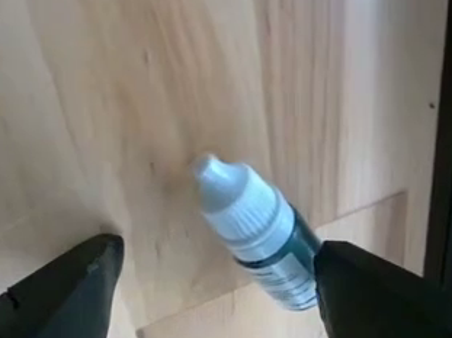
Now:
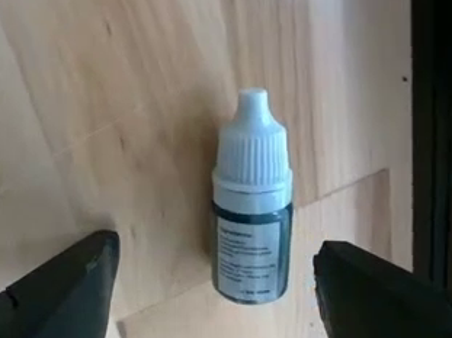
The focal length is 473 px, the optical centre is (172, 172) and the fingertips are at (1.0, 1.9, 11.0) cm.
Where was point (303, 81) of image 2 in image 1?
[331, 108]
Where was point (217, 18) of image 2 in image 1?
[253, 48]
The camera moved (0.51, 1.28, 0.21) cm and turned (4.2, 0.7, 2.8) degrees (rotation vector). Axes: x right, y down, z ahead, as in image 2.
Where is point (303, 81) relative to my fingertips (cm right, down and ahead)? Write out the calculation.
Match in image 1: (331, 108)
Lens distortion: small
Without the rotation = (331, 108) rotated by (-4.2, -0.7, -2.8) degrees = (321, 136)
Parallax in y = 136 - 81 = 55 px
Pixels from centre = 136 - 172 = -36 px
Depth = (focal length * move down - pixels from centre * move ahead) / parallax = (473 * 1.28 - (-36) * 0.21) / 55 = (605.44 - (-7.56)) / 55 = 613 / 55 = 11.1 cm
Right of the camera = (x - centre x) * depth / focal length = (303 - 172) * 11.1 / 473 = 3.1 cm
Down from the camera = (y - centre y) * depth / focal length = (81 - 172) * 11.1 / 473 = -2.1 cm
Offset = (right, down, depth) - fingertips = (3.1, -2.1, 11.1) - (1.0, 1.9, 11.0) = (2.1, -4.0, 0.1) cm
Is that point where the fingertips would close? no
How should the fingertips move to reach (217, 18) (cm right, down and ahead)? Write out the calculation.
Match in image 1: (253, 48)
Lens distortion: small
Without the rotation = (253, 48) rotated by (-4.2, -0.7, -2.8) degrees = (241, 81)
Parallax in y = 81 - 18 = 63 px
Pixels from centre = 81 - 172 = -91 px
Depth = (focal length * move down - pixels from centre * move ahead) / parallax = (473 * 1.28 - (-91) * 0.21) / 63 = (605.44 - (-19.11)) / 63 = 624.55 / 63 = 9.9 cm
Right of the camera = (x - centre x) * depth / focal length = (217 - 172) * 9.9 / 473 = 0.9 cm
Down from the camera = (y - centre y) * depth / focal length = (18 - 172) * 9.9 / 473 = -3.2 cm
Offset = (right, down, depth) - fingertips = (0.9, -3.2, 9.9) - (1.0, 1.9, 11.0) = (-0.1, -5.1, -1.1) cm
Is that point where the fingertips would close? no
